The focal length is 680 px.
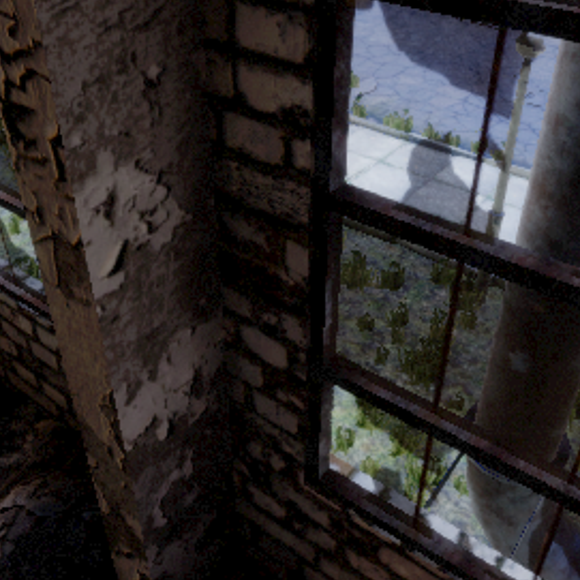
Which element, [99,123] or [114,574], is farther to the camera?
[114,574]

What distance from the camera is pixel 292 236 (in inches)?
130

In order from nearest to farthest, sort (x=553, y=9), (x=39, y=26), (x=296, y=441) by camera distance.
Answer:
1. (x=553, y=9)
2. (x=39, y=26)
3. (x=296, y=441)

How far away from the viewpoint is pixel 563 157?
3.29m

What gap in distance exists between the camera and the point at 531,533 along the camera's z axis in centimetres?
493

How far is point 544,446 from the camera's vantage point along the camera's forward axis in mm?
4459

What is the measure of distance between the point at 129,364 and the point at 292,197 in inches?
46.8

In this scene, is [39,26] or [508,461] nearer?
[39,26]

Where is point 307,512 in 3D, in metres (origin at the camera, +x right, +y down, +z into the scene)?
(0.13, 1.43, 4.54)

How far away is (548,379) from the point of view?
4.08 metres

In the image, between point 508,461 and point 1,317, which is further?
point 1,317

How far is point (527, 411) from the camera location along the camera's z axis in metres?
4.28

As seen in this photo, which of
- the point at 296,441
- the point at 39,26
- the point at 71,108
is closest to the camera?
the point at 39,26

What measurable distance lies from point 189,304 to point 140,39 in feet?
4.80

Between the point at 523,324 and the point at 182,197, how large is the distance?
2.08 metres

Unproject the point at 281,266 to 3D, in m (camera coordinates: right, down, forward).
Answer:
(-0.03, -0.13, 3.47)

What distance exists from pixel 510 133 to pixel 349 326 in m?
2.90

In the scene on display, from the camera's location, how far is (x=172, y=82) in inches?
117

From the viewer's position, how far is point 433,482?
6.45 m

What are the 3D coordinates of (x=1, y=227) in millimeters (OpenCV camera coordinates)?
(-4100, -920, 9967)

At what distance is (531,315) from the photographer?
12.7ft

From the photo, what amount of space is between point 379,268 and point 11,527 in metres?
5.49

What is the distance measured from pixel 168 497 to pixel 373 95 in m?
11.3
